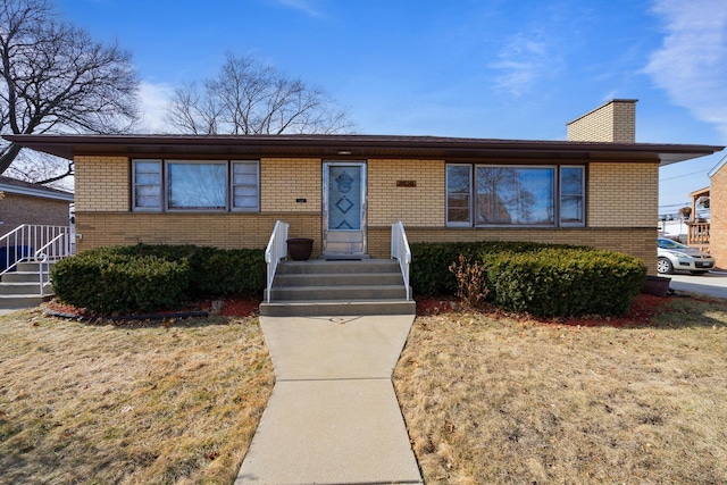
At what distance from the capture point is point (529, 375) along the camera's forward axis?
3871 mm

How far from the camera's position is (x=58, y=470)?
2.39 metres

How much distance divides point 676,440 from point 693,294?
8000mm

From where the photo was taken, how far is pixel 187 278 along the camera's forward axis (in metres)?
6.49

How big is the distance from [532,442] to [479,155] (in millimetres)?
6956

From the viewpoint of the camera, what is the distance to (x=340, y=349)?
4.64 meters

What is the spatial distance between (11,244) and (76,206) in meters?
7.09

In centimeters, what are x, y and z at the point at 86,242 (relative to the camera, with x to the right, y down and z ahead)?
(-619, 0, 838)

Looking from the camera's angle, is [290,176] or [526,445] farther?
[290,176]

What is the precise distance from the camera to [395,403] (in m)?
3.26

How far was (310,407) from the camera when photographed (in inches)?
126

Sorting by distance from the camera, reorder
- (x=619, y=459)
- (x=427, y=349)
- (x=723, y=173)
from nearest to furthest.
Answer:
1. (x=619, y=459)
2. (x=427, y=349)
3. (x=723, y=173)

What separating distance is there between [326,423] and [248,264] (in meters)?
4.40

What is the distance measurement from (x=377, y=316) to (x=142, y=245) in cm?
510

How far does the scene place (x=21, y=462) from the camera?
2467mm

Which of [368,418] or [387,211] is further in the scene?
[387,211]

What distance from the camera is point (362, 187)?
8.77 meters

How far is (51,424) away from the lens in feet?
9.67

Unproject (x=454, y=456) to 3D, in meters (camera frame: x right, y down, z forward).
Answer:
(0.62, 1.45, 2.54)

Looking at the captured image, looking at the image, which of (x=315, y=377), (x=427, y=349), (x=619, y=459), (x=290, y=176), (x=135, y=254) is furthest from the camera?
(x=290, y=176)

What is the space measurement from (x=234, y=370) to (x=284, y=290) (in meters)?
2.70

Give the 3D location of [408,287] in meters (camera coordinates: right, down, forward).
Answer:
(0.79, 0.80, 6.56)

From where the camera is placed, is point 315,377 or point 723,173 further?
point 723,173
